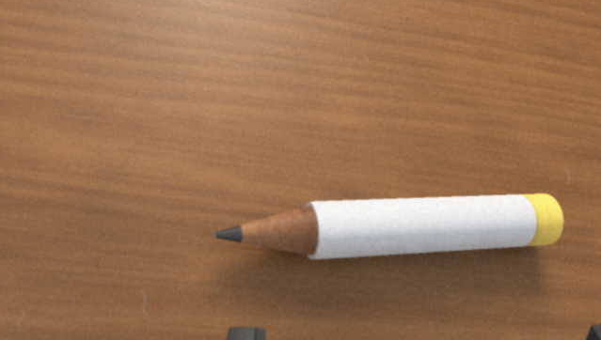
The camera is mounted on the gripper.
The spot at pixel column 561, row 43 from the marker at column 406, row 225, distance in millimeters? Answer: 126 mm
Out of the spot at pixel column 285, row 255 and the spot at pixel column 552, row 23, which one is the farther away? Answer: the spot at pixel column 552, row 23
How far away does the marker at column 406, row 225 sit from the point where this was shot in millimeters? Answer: 171 mm
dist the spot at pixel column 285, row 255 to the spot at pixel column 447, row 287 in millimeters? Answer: 54 mm
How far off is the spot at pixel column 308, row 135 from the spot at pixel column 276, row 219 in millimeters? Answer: 39 mm
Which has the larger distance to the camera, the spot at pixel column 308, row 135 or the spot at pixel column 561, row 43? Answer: the spot at pixel column 561, row 43
